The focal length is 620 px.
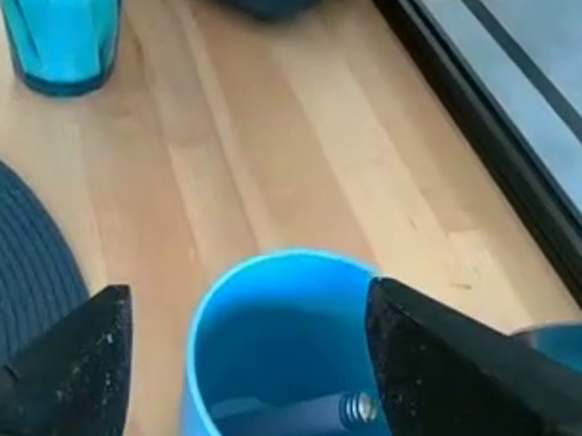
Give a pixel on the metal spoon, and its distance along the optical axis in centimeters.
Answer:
(304, 419), 20.5 centimeters

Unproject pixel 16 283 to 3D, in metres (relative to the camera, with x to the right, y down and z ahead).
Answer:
(-0.127, 0.031, 0.269)

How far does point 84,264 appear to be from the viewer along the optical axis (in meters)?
0.289

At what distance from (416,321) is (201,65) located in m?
0.335

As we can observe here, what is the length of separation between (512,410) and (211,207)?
269 mm

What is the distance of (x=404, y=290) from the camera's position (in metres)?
0.104

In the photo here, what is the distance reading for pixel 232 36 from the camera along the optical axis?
1.383 feet

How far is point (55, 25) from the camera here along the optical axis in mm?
309

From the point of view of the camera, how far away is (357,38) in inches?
17.76

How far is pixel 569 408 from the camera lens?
0.224 feet

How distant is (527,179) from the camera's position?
1.249 feet

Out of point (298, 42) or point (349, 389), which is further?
point (298, 42)

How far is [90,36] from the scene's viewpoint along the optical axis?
12.73 inches

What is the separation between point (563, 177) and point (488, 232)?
4.867ft

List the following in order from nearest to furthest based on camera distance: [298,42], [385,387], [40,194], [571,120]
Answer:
[385,387], [40,194], [298,42], [571,120]

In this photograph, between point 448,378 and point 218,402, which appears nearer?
point 448,378

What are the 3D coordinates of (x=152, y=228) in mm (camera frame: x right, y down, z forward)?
(-72, 5, 312)

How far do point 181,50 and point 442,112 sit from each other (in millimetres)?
175
